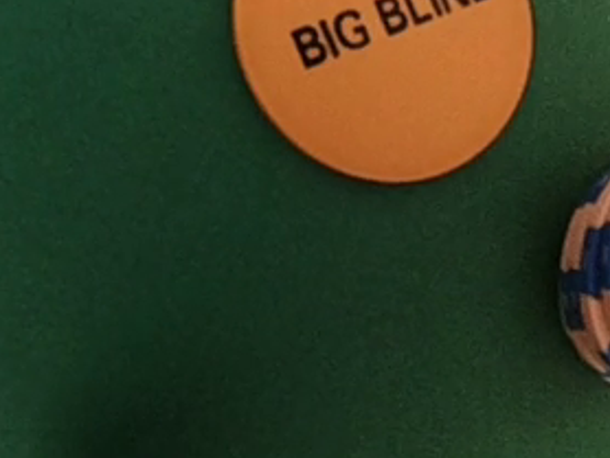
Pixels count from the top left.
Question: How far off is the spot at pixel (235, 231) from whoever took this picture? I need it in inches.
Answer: 4.4 inches

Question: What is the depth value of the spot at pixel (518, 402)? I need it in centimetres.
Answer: 12.6 centimetres

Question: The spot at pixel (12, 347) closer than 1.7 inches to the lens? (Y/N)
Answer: N

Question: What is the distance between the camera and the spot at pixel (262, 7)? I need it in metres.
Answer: 0.107 metres

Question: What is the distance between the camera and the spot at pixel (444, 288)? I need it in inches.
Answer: 4.7 inches

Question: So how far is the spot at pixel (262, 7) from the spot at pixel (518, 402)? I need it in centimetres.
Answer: 7.8 centimetres

